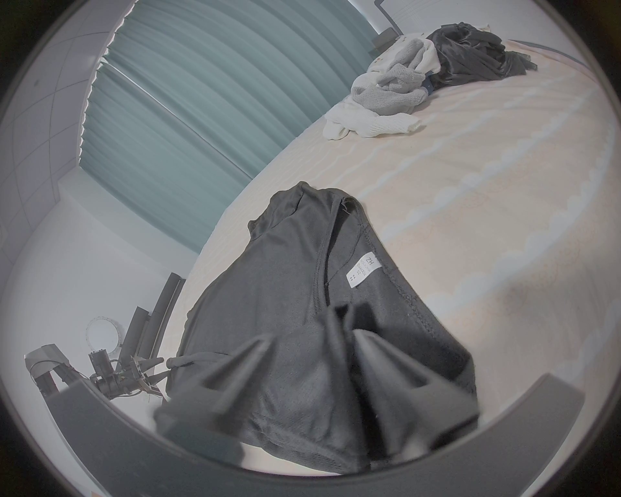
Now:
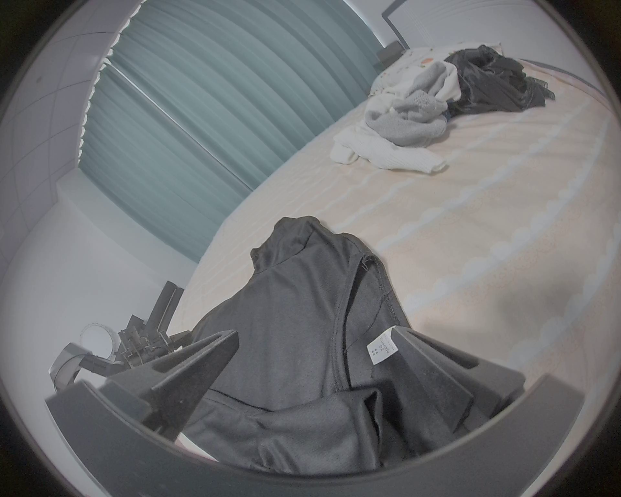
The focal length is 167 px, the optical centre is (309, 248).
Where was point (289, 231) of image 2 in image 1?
[283, 200]
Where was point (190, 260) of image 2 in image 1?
[192, 252]
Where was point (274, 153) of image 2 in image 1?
[273, 141]
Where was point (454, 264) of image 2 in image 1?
[427, 196]
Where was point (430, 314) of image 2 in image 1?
[404, 239]
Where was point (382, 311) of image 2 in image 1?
[359, 243]
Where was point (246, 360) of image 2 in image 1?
[239, 316]
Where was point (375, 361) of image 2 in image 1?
[352, 285]
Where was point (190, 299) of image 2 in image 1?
[193, 282]
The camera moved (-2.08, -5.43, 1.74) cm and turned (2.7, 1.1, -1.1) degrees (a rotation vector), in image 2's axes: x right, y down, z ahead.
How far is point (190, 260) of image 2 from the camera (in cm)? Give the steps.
Match in image 1: (192, 252)
Lens distortion: too large to triangulate
Depth ≈ 222.1 cm
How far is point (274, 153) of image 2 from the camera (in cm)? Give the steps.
Match in image 1: (273, 141)
Lens distortion: too large to triangulate
Depth ≈ 133.6 cm
